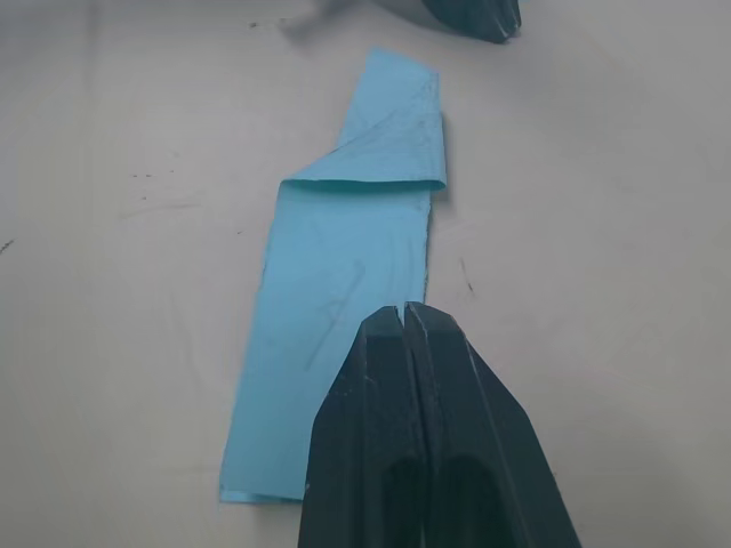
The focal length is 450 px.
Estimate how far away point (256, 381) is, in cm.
10.2
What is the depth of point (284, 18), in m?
0.200
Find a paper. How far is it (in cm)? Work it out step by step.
Pixel: (346, 248)
Opposite edges: (263, 267), (421, 300)
Size in pixels = sqrt((421 - 263)^2 + (300 - 267)^2) = 161 px
Physical size: about 4.3 cm
Depth = focal length * physical size / size in pixels = 450 * 4.3 / 161 = 12.0 cm
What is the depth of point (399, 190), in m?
0.129
